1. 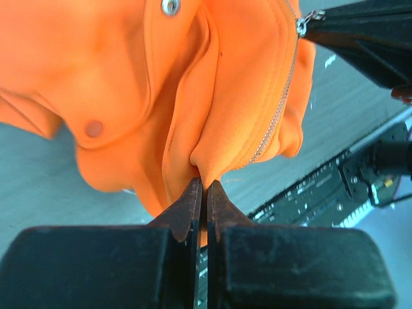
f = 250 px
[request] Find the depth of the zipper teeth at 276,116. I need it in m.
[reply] Maybe 0.146m.
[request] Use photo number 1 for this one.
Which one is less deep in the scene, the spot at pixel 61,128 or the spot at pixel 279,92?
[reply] It looks like the spot at pixel 279,92 is nearer.
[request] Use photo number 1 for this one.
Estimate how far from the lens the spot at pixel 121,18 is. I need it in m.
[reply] I'd estimate 0.199m.
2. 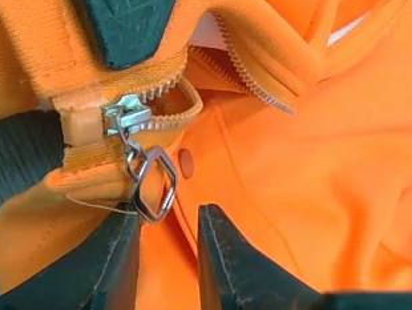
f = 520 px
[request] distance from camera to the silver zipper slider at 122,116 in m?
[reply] Around 0.127m.
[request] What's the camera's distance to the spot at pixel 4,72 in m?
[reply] 0.115m, roughly.
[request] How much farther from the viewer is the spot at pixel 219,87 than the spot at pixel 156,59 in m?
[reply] Depth difference is 0.163m.
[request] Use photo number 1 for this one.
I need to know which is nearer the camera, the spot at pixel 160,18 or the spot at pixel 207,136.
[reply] Should be the spot at pixel 207,136.
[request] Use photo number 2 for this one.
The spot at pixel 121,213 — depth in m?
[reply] Depth: 0.131m.
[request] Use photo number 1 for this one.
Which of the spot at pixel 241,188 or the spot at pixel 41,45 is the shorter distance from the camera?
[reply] the spot at pixel 41,45
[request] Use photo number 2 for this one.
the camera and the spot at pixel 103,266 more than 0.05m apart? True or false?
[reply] True.
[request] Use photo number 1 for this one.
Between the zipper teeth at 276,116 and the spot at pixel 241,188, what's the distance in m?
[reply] They're about 0.225m apart.
